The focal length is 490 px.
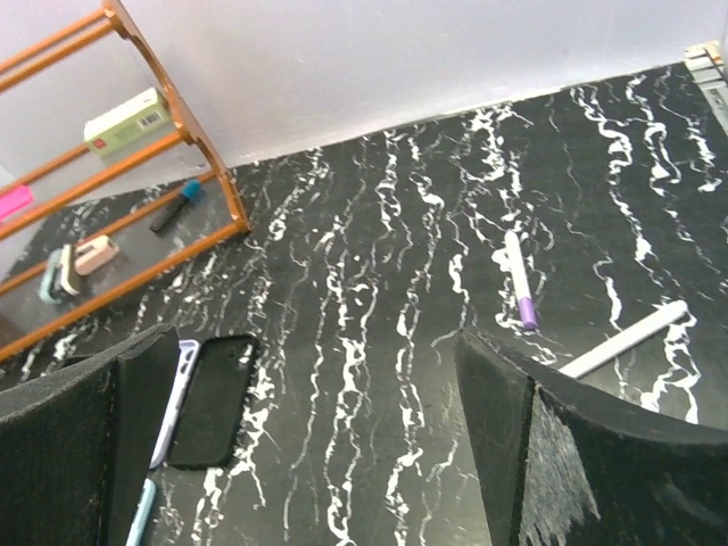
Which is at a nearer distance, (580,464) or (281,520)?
(580,464)

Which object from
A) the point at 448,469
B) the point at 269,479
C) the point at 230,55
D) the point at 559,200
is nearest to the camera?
the point at 448,469

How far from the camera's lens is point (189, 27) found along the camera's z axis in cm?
68.5

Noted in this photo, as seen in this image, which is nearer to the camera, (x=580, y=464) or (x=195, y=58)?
(x=580, y=464)

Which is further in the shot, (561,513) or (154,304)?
(154,304)

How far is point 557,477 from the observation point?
0.082 meters

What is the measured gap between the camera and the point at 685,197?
504 millimetres

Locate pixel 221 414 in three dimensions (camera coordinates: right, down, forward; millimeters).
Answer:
(-150, 148, 507)

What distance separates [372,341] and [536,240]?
20.3 cm

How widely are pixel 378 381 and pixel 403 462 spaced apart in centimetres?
8.4

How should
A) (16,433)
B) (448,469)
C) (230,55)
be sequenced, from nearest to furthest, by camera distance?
1. (16,433)
2. (448,469)
3. (230,55)

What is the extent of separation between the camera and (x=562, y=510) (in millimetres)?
81

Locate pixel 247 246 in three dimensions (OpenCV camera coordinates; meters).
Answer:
(-0.163, -0.037, 0.682)

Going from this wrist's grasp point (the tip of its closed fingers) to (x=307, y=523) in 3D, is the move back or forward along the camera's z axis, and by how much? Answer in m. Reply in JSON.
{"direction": "forward", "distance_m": 0.262}

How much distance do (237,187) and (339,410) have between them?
45.8 cm

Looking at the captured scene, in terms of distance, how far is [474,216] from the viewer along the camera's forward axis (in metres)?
0.580

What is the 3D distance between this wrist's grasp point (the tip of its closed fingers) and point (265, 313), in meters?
0.450

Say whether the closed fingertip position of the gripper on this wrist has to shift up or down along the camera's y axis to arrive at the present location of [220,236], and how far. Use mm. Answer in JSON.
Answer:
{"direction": "up", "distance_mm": 71}

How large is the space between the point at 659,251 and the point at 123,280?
0.681 m

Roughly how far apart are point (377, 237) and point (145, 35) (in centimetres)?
45.6

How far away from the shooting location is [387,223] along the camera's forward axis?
62.0 cm

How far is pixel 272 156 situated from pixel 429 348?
0.478 m

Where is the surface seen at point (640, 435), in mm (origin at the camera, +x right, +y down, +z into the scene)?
(36, 21, 65)

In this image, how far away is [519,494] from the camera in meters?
0.099

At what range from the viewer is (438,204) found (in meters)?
0.613

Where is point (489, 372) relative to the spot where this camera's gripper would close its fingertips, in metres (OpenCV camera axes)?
(0.044, 0.004, -0.033)

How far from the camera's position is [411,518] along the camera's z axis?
15.31 inches
